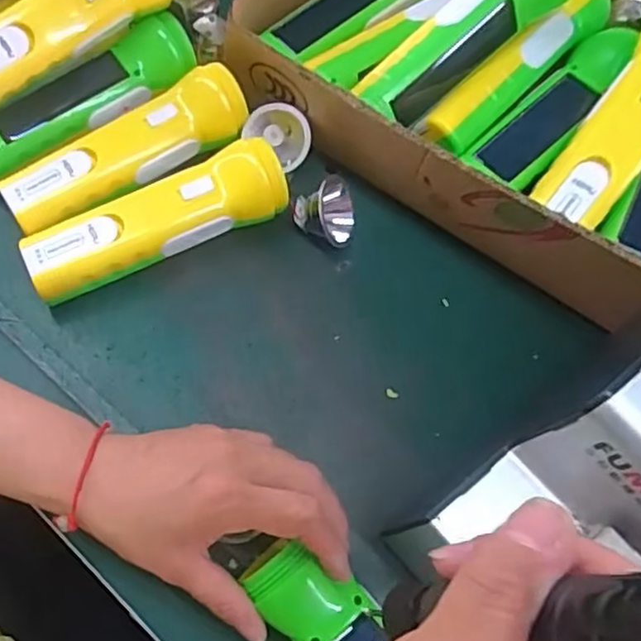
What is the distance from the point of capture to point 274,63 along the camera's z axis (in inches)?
15.84

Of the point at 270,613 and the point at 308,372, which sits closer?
the point at 270,613

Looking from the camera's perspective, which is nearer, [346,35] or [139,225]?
[139,225]

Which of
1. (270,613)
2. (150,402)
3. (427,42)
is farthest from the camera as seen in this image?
(427,42)

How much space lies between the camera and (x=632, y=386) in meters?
0.26

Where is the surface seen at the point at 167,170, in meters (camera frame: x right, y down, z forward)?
(-0.101, -0.095, 0.400)

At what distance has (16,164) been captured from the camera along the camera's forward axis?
0.39m

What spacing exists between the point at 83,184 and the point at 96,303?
0.246 ft

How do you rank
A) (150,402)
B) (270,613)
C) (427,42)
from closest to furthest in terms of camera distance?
(270,613) < (150,402) < (427,42)

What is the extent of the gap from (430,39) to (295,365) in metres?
0.21

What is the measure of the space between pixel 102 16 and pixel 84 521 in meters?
0.30

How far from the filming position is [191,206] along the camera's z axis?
38.0cm

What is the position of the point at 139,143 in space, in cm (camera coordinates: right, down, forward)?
(-11.7, -11.2, 39.4)

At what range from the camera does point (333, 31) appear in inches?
17.32

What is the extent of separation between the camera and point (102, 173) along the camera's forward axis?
1.271 feet

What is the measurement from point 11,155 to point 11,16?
0.08 metres

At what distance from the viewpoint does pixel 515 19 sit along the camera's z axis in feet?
1.45

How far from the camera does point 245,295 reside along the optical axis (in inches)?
15.83

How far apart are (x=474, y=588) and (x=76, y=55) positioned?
37.4cm

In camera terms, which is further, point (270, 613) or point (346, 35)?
point (346, 35)

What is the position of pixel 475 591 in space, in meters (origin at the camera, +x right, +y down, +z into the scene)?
(0.037, 0.070, 0.176)

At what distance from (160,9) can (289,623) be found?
1.228 ft

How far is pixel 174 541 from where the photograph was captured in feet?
0.92
